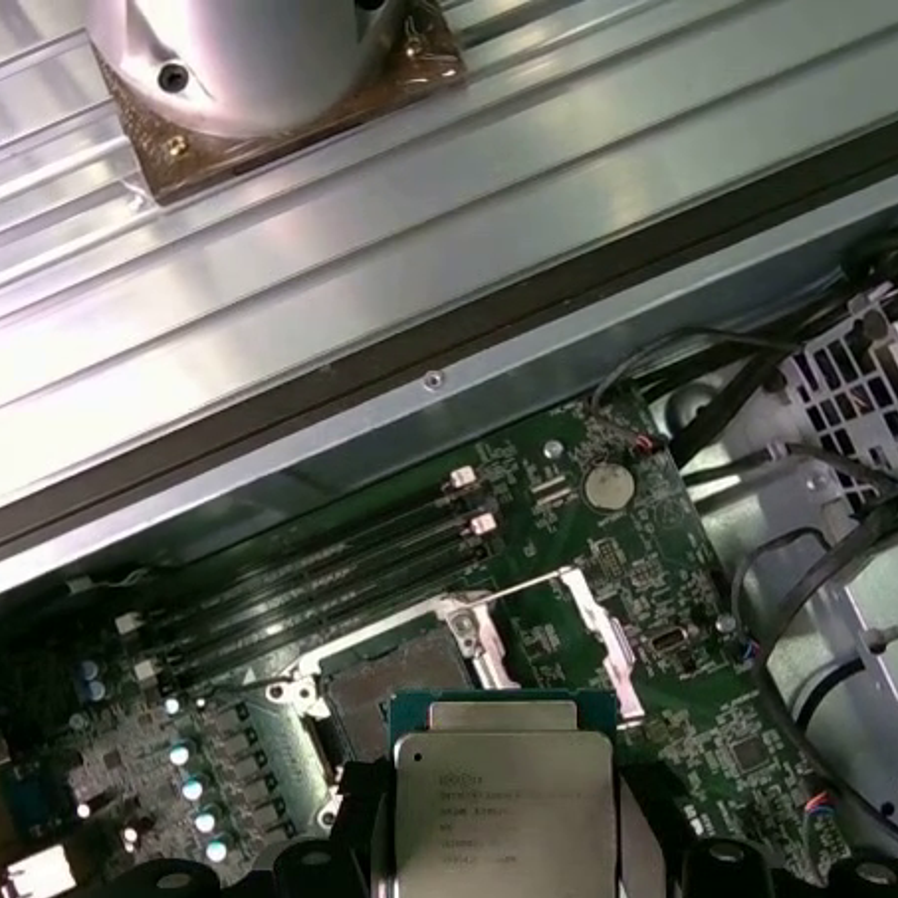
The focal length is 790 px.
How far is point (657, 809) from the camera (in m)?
0.128
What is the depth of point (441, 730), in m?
0.150
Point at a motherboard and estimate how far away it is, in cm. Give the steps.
Location: (187, 708)
Opposite edges: (20, 641), (744, 639)
Apparent size = sqrt((744 - 20)^2 + (641 - 639)^2) = 724 px
Real size ≈ 29.8 cm
Depth = focal length * real size / apparent size = 790 * 29.8 / 724 = 32.5 cm
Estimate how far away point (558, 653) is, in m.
0.324
